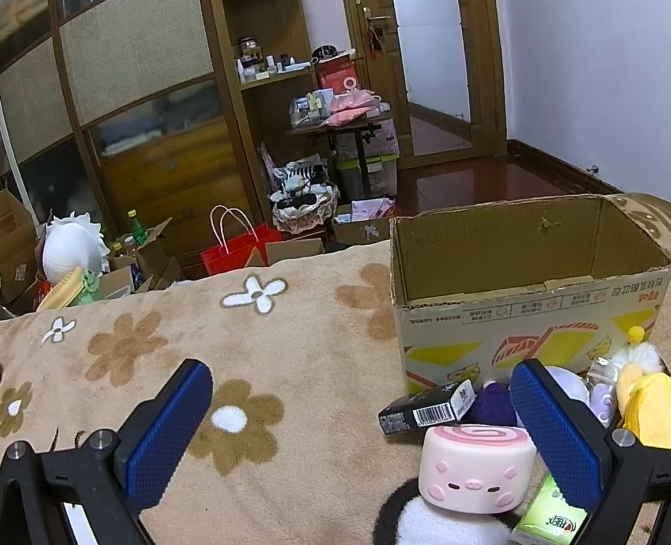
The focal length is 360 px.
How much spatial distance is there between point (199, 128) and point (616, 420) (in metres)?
1.517

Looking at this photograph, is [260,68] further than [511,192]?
No

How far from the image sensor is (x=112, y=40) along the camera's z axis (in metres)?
0.958

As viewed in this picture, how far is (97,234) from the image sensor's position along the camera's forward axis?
3.042 ft

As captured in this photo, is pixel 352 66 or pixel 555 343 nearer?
pixel 555 343

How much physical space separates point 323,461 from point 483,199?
159.8 centimetres

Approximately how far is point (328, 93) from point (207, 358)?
45.90 inches

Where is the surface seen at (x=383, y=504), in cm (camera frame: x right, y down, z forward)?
(3.2, 17.4, 22.3)

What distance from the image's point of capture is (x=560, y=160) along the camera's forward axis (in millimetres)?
1592

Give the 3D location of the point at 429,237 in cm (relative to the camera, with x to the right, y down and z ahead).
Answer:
(9.6, -3.6, 35.7)

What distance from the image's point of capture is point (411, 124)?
6.484 feet

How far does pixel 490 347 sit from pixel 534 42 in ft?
6.549

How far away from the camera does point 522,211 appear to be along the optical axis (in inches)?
12.91

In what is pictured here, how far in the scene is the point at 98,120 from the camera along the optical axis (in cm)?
112.7

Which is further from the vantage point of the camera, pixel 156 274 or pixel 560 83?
pixel 560 83

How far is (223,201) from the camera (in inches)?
56.58

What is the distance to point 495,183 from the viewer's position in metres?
1.744

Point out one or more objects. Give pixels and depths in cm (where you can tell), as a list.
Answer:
- pink pig roll toy [474, 469]: 18.3 cm
- green tissue pack [549, 518]: 15.0 cm
- red bag [237, 250]: 96.2 cm
- open empty cardboard box [531, 287]
- blanket [263, 345]: 40.6 cm
- yellow plush [658, 414]
